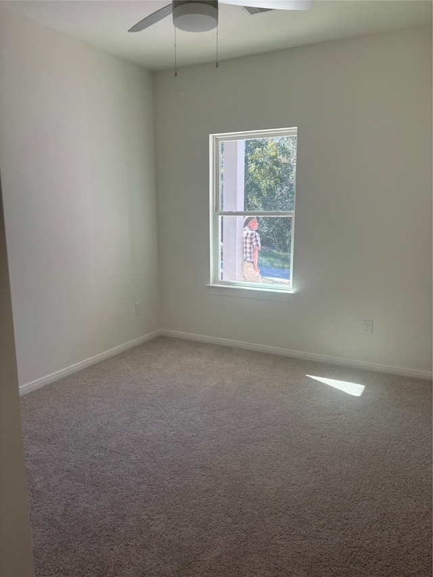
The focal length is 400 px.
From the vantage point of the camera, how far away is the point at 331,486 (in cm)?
203

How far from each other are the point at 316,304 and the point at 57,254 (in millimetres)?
2279

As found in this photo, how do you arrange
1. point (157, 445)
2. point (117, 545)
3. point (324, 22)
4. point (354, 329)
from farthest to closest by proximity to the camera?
1. point (354, 329)
2. point (324, 22)
3. point (157, 445)
4. point (117, 545)

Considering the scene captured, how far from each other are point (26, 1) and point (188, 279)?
2613 millimetres

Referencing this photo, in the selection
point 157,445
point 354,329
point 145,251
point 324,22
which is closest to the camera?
point 157,445

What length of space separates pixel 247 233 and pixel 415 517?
2.72 meters

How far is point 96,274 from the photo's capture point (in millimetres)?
3635

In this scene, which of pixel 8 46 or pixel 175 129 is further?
pixel 175 129

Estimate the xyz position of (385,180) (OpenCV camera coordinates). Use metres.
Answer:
(1.37, -0.87, 3.23)

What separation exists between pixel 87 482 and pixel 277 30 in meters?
3.29

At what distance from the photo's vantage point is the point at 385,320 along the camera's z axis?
339 centimetres

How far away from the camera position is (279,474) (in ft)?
6.95

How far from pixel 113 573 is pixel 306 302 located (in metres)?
2.66

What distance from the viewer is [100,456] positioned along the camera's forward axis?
7.49 ft

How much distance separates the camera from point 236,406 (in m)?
2.86

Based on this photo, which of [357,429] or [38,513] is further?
[357,429]

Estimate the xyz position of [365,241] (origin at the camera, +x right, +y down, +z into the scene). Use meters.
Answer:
(1.25, -0.39, 3.38)

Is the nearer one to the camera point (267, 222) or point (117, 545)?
point (117, 545)

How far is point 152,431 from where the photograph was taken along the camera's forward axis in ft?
8.34

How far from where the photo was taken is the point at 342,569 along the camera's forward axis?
1.56 meters

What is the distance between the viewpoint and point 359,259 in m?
3.42

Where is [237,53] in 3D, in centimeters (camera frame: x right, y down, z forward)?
(18, -207, 352)

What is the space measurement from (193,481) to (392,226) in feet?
8.09
